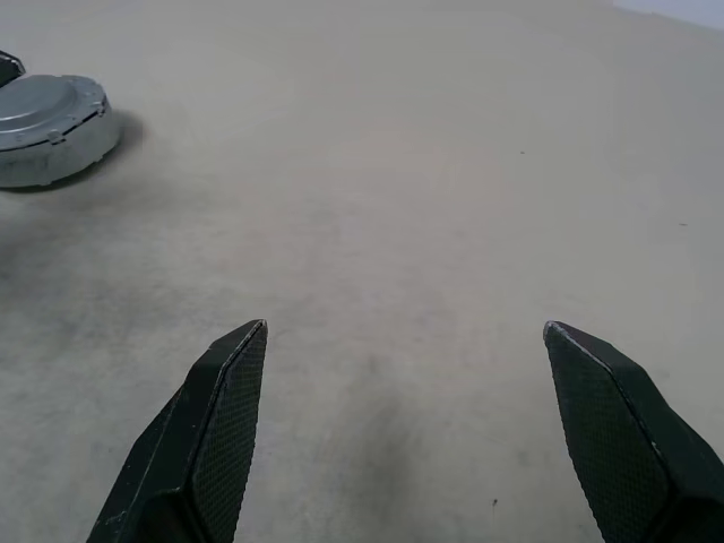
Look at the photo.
Question: Estimate depth: point (x=204, y=240). [cm] Reply in plain English.
Answer: 21.2 cm.

Question: How far is the flat dull-grey lid seen at (x=44, y=101) to the motor housing seen at (x=57, y=156), in cm? Reply in plain English.
Answer: About 3.1 cm apart.

Question: How far is the flat dull-grey lid seen at (x=44, y=101) from me, looking through this camera, in cm? Reply in plain English.
Answer: Around 23.3 cm.

Question: Based on this photo, what's the distance between point (x=184, y=449) and point (x=144, y=450), in cm? Reply in plain English.
Answer: Estimated: 0.7 cm.

Question: 60 cm — is the motor housing seen at (x=57, y=156) closer than that to the camera?
Answer: yes

